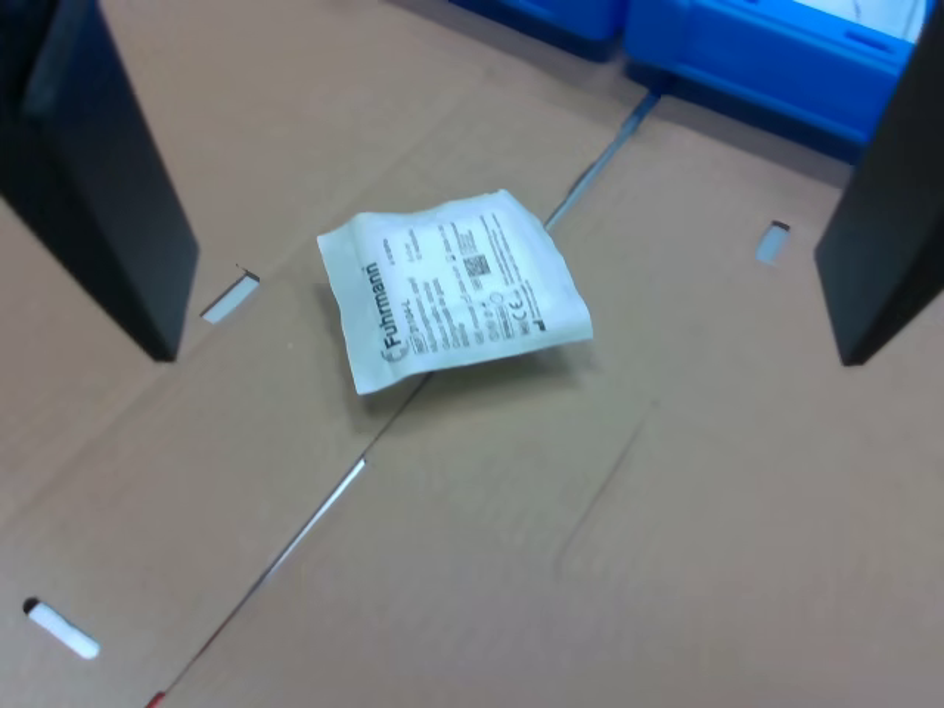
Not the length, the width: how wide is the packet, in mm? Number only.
84
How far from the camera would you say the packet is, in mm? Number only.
322
